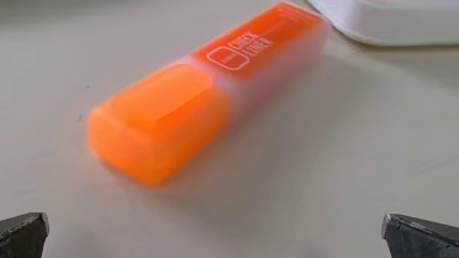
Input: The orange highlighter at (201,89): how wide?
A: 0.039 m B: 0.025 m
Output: B: 0.025 m
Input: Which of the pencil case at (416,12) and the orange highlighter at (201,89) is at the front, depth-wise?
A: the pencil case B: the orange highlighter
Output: B: the orange highlighter
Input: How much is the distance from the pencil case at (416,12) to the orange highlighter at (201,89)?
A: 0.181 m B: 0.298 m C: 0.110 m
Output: C: 0.110 m
